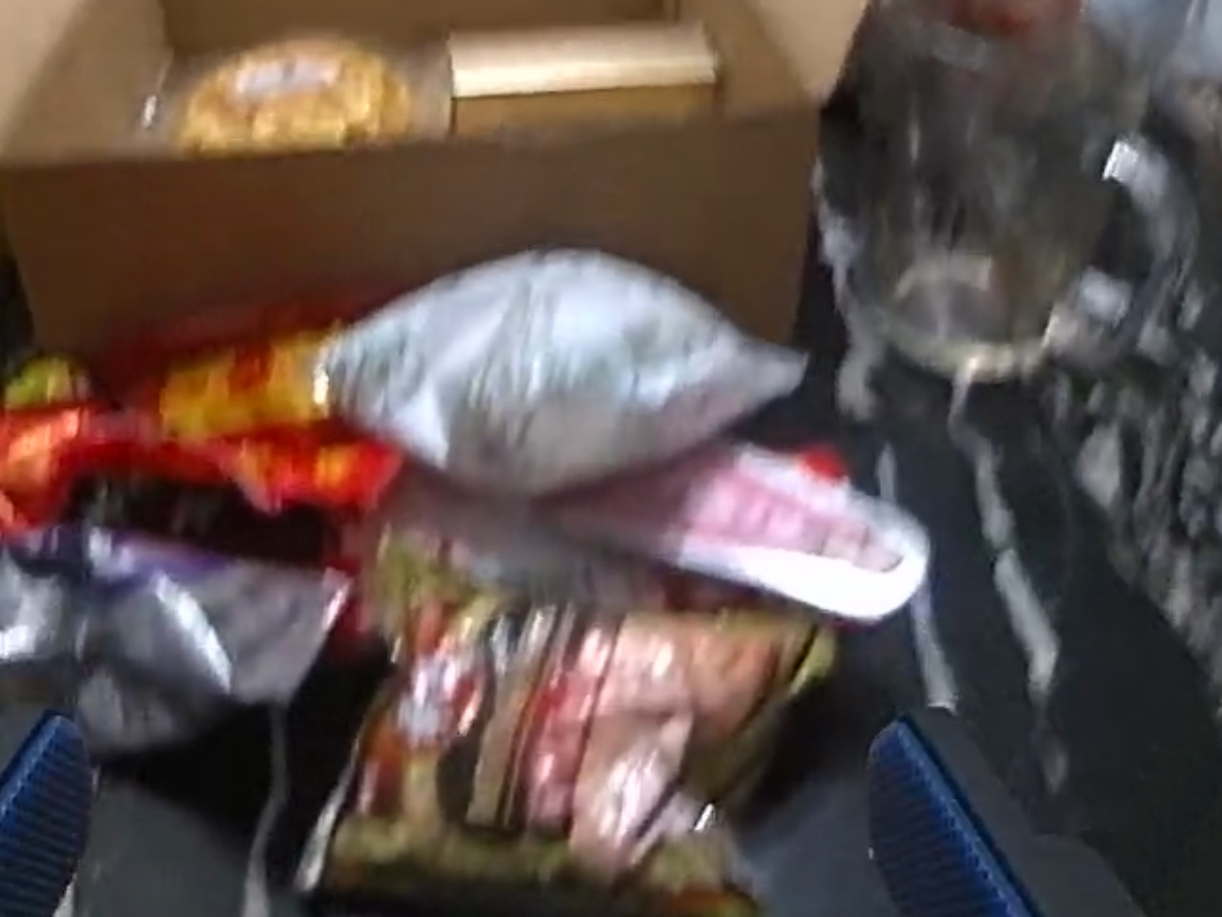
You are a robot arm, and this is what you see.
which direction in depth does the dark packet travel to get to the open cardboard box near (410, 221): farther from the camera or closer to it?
Farther.
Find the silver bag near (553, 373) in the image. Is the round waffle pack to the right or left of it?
Left.
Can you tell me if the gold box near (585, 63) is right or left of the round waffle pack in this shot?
Right.
